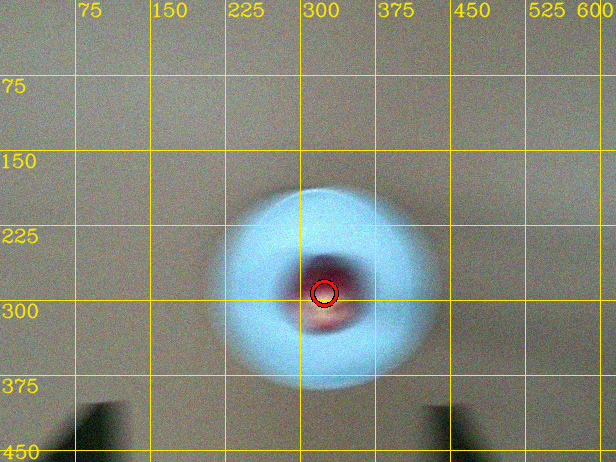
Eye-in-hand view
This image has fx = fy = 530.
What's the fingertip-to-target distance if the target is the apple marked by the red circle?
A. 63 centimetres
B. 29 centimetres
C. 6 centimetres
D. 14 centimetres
B

